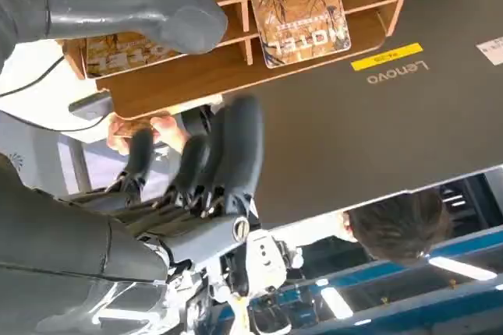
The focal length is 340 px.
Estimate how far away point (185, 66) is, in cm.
23.8
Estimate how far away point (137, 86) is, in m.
0.237
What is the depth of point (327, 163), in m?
0.313
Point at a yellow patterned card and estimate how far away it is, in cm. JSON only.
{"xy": [299, 15], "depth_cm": 20.8}
